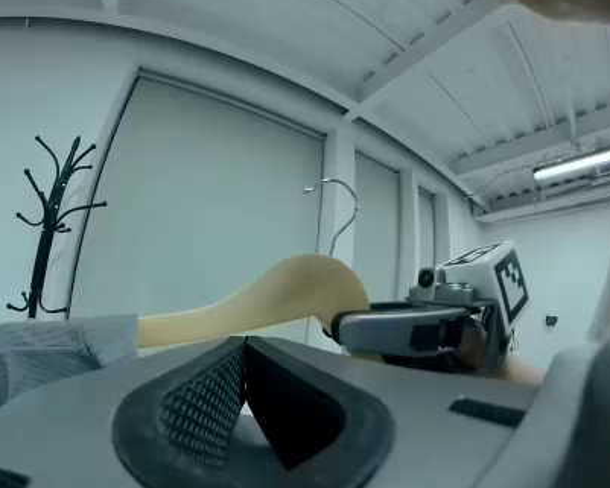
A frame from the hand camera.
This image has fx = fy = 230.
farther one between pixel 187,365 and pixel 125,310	pixel 125,310
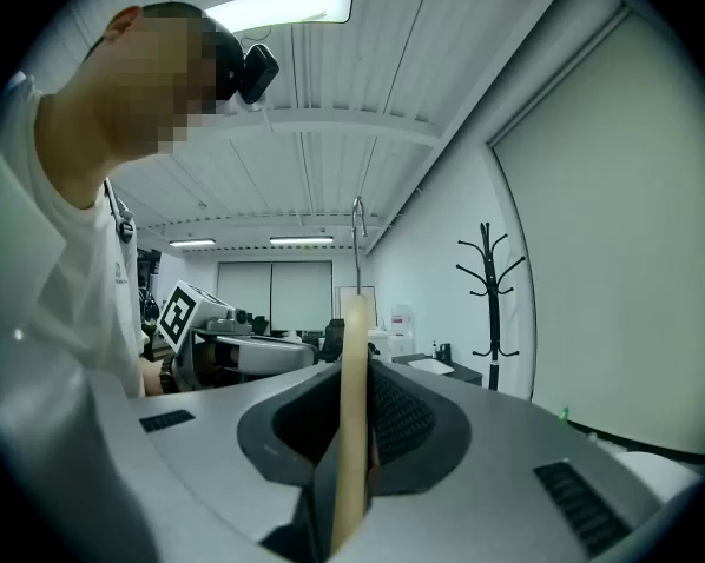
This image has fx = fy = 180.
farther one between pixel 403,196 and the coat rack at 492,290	pixel 403,196
